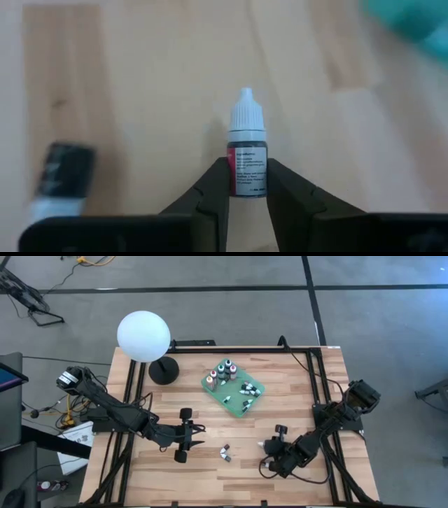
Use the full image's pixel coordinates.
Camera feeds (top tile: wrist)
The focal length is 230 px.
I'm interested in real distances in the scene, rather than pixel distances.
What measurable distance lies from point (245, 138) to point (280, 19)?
105 millimetres

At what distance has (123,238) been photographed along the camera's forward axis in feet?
0.117

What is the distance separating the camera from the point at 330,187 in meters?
0.137

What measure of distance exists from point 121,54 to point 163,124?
4.7 cm

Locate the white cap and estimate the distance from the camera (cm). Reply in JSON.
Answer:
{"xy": [246, 114], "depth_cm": 10.0}

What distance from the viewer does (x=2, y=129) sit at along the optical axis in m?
0.108

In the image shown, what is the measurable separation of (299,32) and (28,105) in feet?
0.550

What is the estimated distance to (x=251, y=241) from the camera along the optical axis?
120 millimetres

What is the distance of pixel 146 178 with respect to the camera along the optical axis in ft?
0.382

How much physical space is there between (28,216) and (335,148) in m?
0.167

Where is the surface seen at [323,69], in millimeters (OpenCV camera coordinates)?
(68, -40, 156)

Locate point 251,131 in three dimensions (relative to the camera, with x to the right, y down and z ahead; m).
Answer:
(0.011, 0.001, 0.098)

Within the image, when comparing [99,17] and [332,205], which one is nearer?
[332,205]

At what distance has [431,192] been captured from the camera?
15.1cm

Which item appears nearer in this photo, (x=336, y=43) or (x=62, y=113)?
(x=62, y=113)

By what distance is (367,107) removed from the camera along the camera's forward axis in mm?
157

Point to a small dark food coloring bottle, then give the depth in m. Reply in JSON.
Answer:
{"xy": [246, 151], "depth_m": 0.096}

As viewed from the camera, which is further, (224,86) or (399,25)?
(399,25)

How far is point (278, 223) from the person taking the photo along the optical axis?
0.084 m
